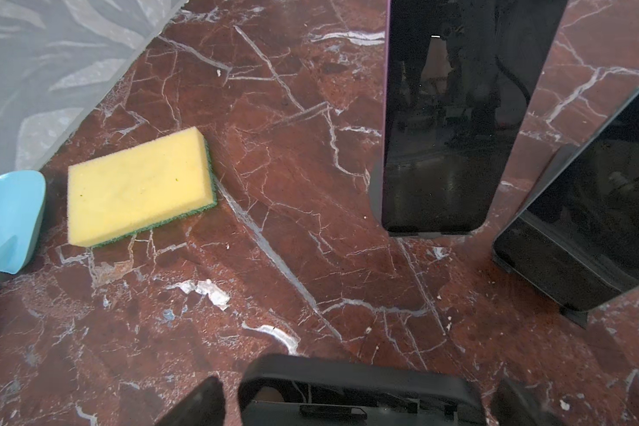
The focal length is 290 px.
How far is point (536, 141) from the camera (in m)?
0.26
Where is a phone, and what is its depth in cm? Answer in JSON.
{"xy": [362, 425], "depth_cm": 8.2}
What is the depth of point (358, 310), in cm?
22.4
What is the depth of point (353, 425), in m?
0.08
